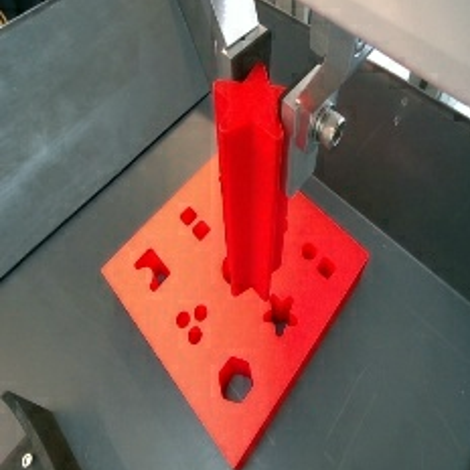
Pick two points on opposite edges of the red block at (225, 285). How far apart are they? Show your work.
Actual size ≈ 22.8 cm
Edges: (155, 215), (304, 364)
Apparent size = √((304 - 155)² + (364 - 215)²) = 211 px
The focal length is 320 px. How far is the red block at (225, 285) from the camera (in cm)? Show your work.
Depth = focal length × actual size / apparent size = 320 × 22.8 / 211 = 34.6 cm
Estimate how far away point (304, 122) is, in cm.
11.4
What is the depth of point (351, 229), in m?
0.45
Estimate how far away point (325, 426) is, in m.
0.34
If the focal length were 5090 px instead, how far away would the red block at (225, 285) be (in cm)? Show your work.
Depth = focal length × actual size / apparent size = 5090 × 22.8 / 211 = 550.0 cm
